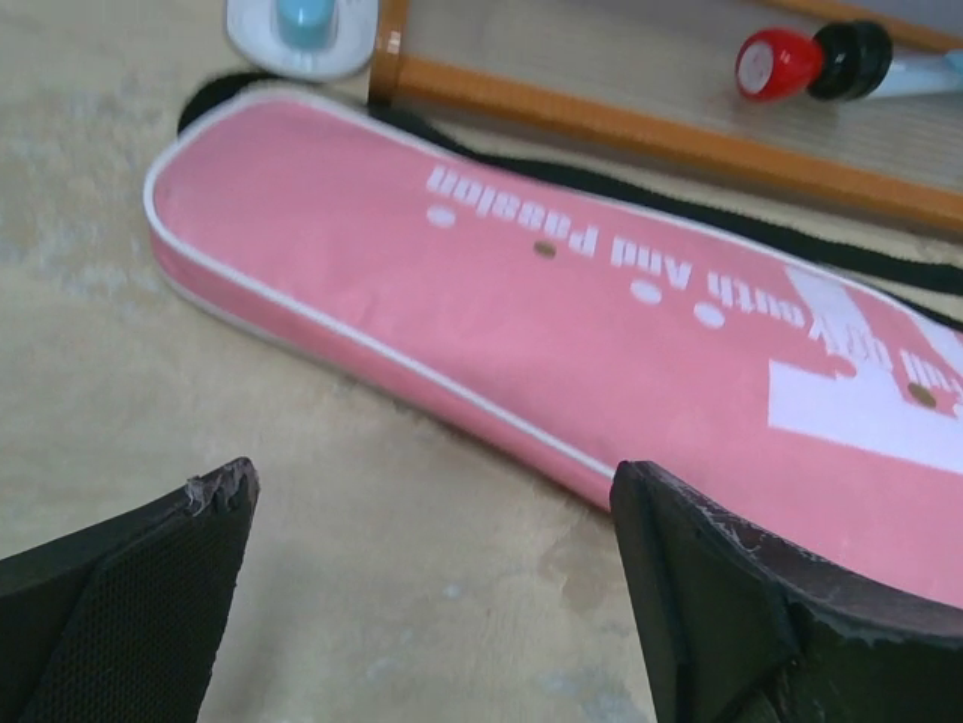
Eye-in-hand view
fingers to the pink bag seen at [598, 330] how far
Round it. 9 centimetres.
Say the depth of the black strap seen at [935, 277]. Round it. 34 centimetres.
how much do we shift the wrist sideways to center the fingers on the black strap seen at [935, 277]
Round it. 25 centimetres to the right.
